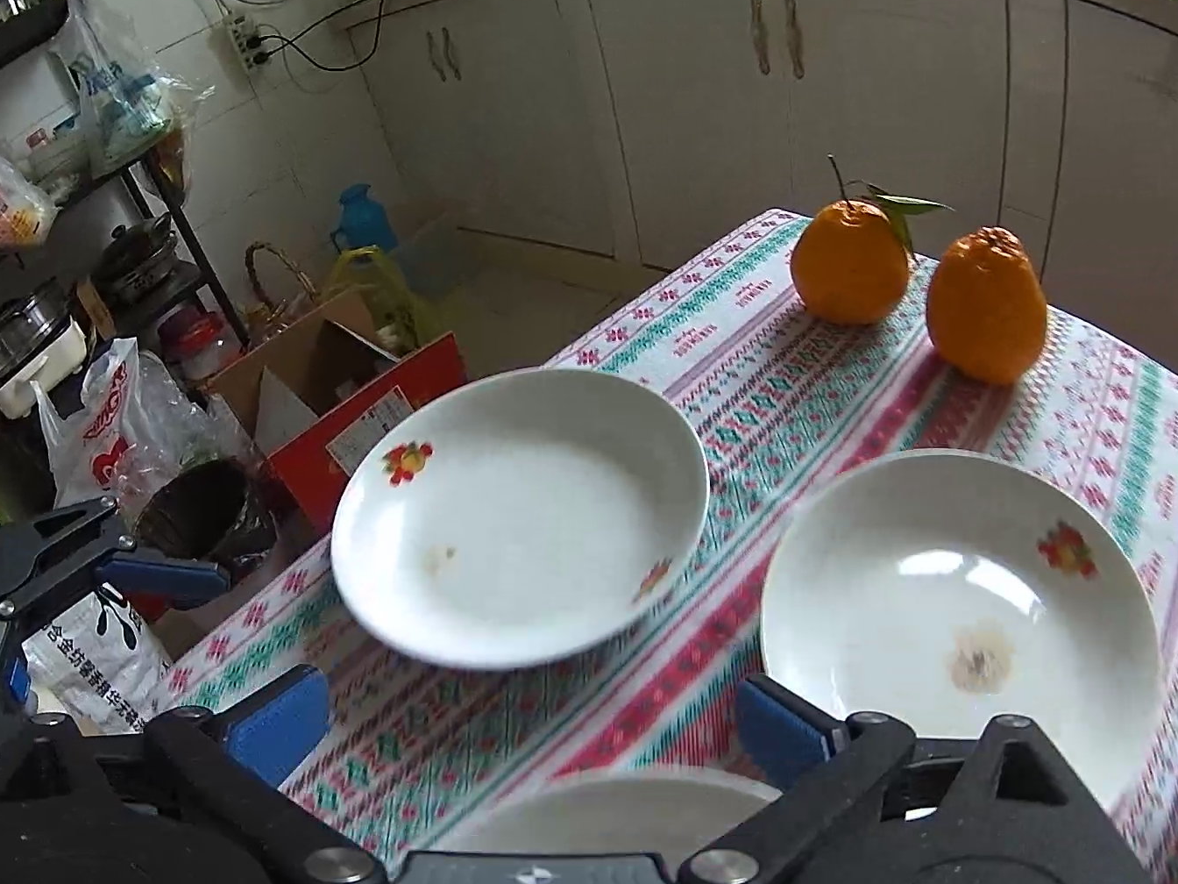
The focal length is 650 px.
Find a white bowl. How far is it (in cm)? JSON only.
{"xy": [670, 812], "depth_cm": 20.3}
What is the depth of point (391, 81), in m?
1.430
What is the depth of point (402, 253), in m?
1.573
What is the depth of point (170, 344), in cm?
132.6
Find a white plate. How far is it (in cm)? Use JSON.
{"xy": [528, 511], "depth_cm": 33.6}
